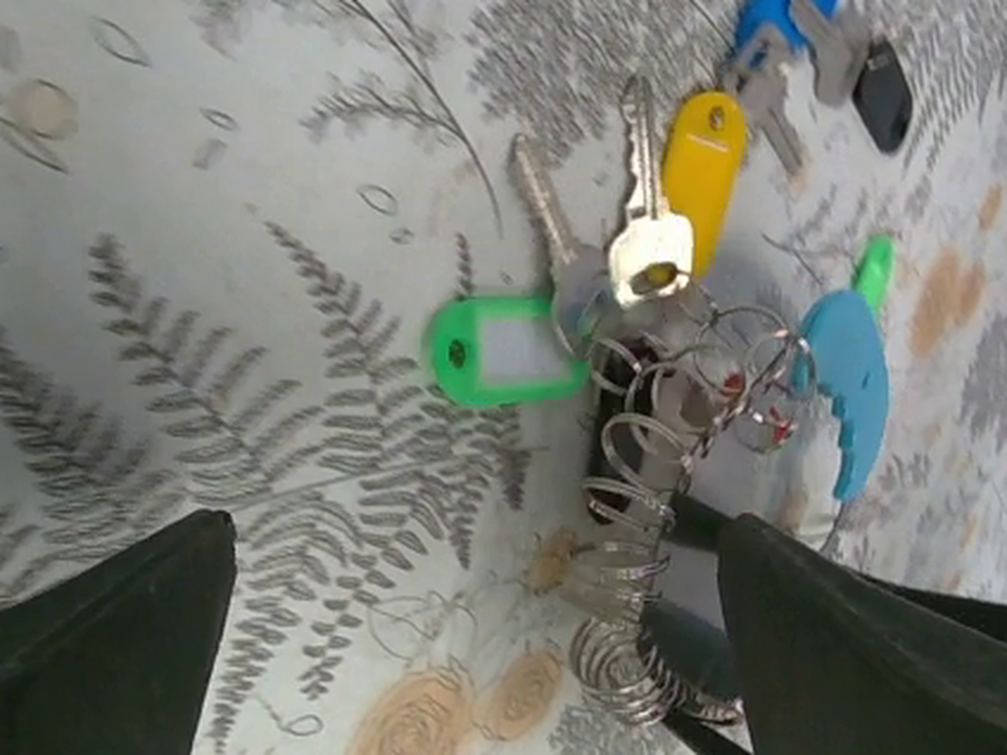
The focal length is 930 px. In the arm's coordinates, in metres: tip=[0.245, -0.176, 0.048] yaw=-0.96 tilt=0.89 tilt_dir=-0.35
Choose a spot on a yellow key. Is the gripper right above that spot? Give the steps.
Yellow key: at (706, 143)
Going straight down, the gripper lands at: (326, 452)
Offset right in the image ≈ 0.110 m
Offset up in the image ≈ 0.047 m
Image right, in the arm's axes = (cos(yaw), sin(yaw)) = (cos(-0.96), sin(-0.96)) = (0.574, -0.819)
Image up, in the arm's axes = (-sin(yaw), cos(yaw)) = (0.819, 0.574)
Move = offset right * image right + offset up * image up = 0.110 * (0.574, -0.819) + 0.047 * (0.819, 0.574) = (0.102, -0.063) m
Goal = tip + move = (0.245, -0.176) + (0.102, -0.063) = (0.347, -0.239) m
Length of the move = sqrt(0.102^2 + (-0.063)^2) = 0.120 m
Lined up (within 0.02 m)? 0.120 >= 0.02, so no
